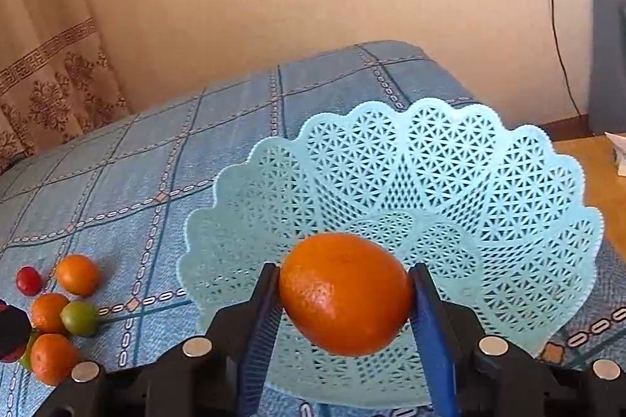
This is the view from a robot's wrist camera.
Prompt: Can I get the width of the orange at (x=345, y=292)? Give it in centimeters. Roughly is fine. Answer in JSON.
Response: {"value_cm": 4}

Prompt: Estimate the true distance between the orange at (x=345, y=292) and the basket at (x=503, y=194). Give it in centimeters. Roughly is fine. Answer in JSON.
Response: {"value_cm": 16}

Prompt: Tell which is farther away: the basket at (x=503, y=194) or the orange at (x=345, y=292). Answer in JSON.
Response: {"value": "basket"}

